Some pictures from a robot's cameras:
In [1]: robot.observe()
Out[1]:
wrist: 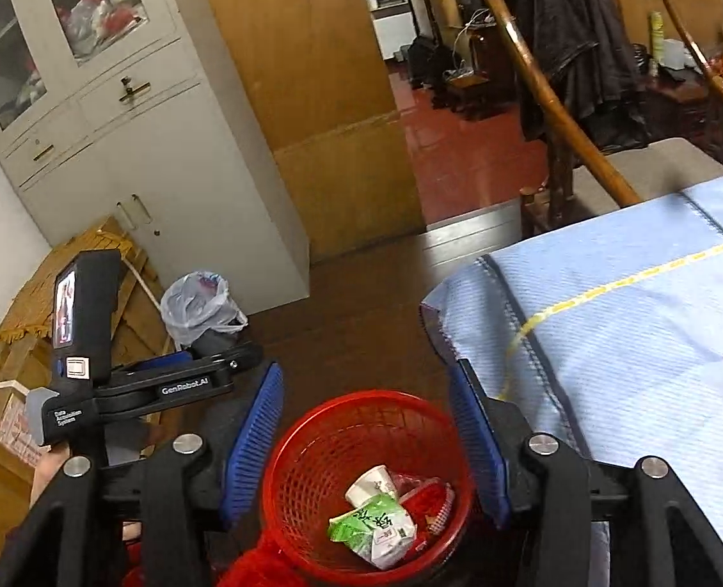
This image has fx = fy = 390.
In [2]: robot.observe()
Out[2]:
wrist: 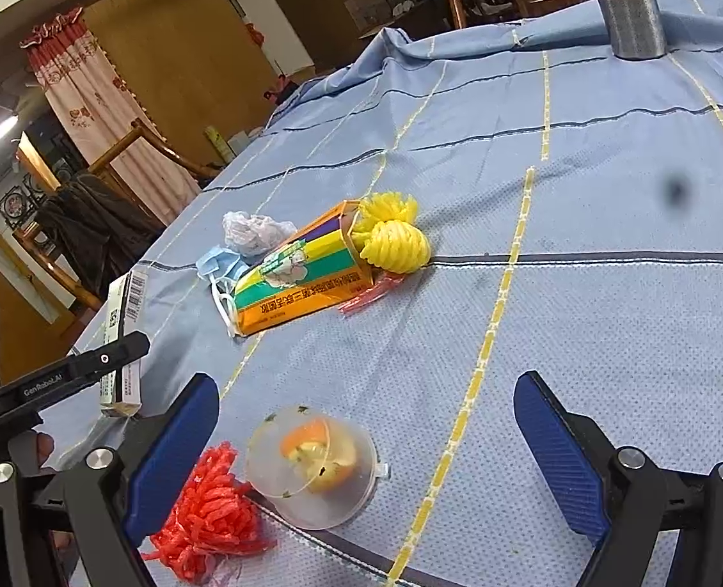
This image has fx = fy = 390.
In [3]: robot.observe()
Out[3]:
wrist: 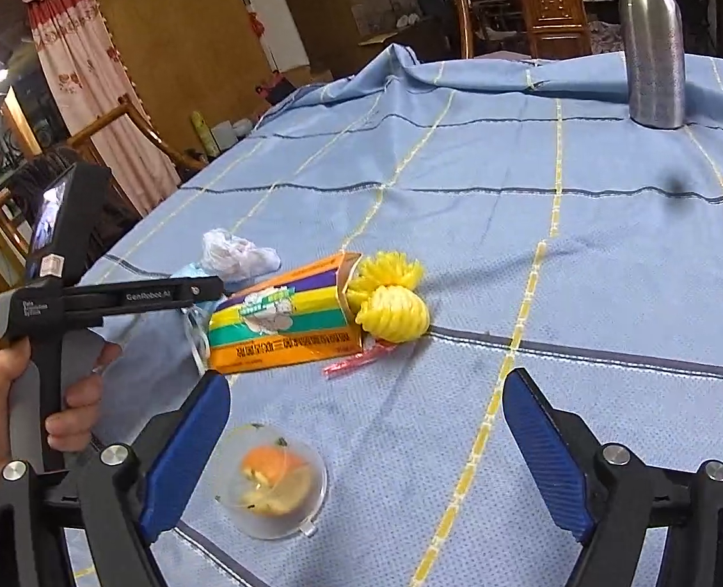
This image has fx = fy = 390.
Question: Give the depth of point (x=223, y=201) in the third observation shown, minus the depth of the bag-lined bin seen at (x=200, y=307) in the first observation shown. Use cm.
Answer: -81.2 centimeters

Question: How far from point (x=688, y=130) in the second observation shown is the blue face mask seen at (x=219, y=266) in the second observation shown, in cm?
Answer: 38.5 centimeters

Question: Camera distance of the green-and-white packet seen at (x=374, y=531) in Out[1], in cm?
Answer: 38.2 centimeters

